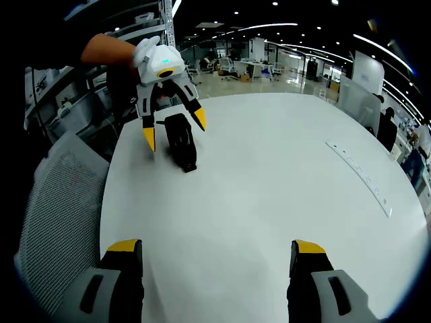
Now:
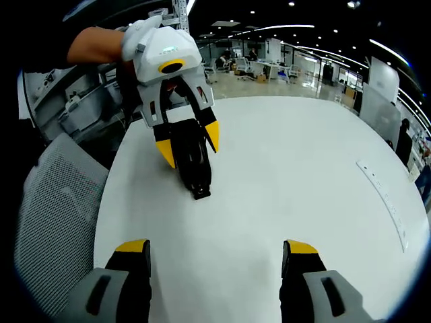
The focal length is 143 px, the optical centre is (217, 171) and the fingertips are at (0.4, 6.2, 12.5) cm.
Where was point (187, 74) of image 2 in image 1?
[176, 78]
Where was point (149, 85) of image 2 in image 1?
[146, 86]
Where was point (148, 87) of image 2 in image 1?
[145, 87]
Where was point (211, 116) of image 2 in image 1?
[197, 105]
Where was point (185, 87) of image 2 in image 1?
[175, 86]
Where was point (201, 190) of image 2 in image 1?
[189, 164]
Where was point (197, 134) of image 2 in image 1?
[185, 123]
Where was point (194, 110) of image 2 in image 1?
[184, 101]
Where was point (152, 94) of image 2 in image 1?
[146, 93]
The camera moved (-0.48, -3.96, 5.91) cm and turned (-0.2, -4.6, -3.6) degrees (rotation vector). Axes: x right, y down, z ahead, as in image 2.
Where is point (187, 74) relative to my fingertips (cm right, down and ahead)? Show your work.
Match in image 1: (176, 78)
Lens distortion: too large to triangulate
Depth by eye ~ 15.2 cm
Right of the camera ~ -3.9 cm
Down from the camera ~ -12.6 cm
Offset = (right, down, depth) - fingertips = (-3.9, -12.6, 15.2) - (0.4, 6.2, 12.5) = (-4.3, -18.8, 2.7) cm
Between the fingers? no
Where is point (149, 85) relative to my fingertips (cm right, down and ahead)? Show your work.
Match in image 1: (146, 86)
Lens distortion: too large to triangulate
Depth by eye ~ 14.5 cm
Right of the camera ~ -8.8 cm
Down from the camera ~ -11.1 cm
Offset = (right, down, depth) - fingertips = (-8.8, -11.1, 14.5) - (0.4, 6.2, 12.5) = (-9.2, -17.3, 2.0) cm
Between the fingers? no
